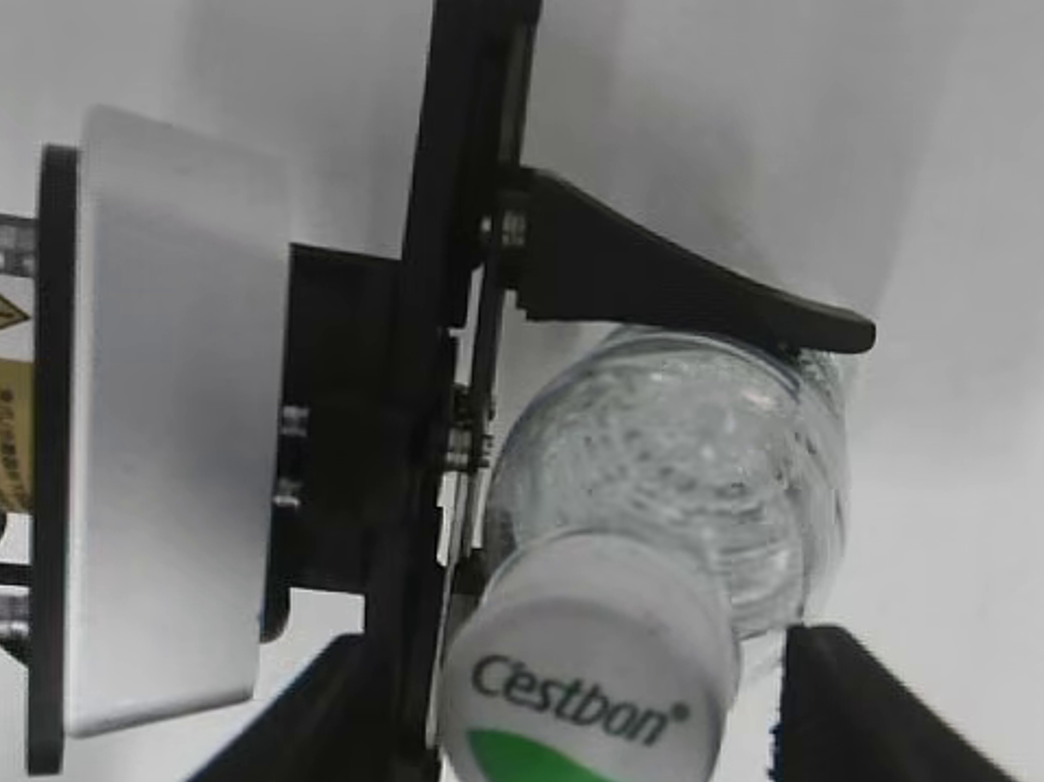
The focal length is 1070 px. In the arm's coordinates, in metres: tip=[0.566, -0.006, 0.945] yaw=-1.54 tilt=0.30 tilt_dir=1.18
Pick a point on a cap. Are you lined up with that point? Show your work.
Cap: at (586, 715)
Going straight down, the gripper lands at: (587, 709)
Error right in the picture ≈ 0.002 m
Error up in the picture ≈ 0.005 m
Picture right, in the arm's axes = (cos(yaw), sin(yaw)) = (cos(-1.54), sin(-1.54)) = (0.031, -1.000)
Picture up, in the arm's axes = (-sin(yaw), cos(yaw)) = (1.000, 0.031)
Move = error right × picture right + error up × picture up = 0.002 × (0.031, -1.000) + 0.005 × (1.000, 0.031) = (0.005, -0.002) m
New position = tip + move = (0.566, -0.006) + (0.005, -0.002) = (0.571, -0.008) m
Distance to move = √(0.005² + (-0.002)²) = 0.005 m
Lined up (within 0.02 m)? 0.005 < 0.02, so yes
